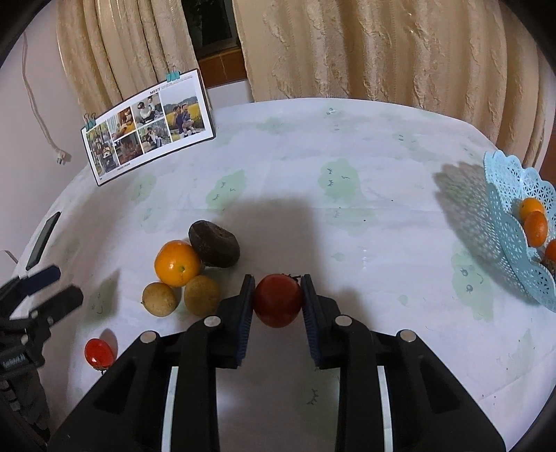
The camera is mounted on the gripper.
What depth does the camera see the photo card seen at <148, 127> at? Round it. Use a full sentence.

The photo card seen at <148, 127> lies at roughly 32 centimeters from the camera.

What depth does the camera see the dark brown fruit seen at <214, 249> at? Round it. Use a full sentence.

The dark brown fruit seen at <214, 249> lies at roughly 14 centimeters from the camera.

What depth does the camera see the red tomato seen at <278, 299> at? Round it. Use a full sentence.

The red tomato seen at <278, 299> lies at roughly 10 centimeters from the camera.

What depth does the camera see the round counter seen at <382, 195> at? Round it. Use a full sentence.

The round counter seen at <382, 195> lies at roughly 19 centimeters from the camera.

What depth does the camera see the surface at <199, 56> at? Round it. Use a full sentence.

The surface at <199, 56> lies at roughly 57 centimeters from the camera.

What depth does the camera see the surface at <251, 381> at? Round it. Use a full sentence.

The surface at <251, 381> lies at roughly 10 centimeters from the camera.

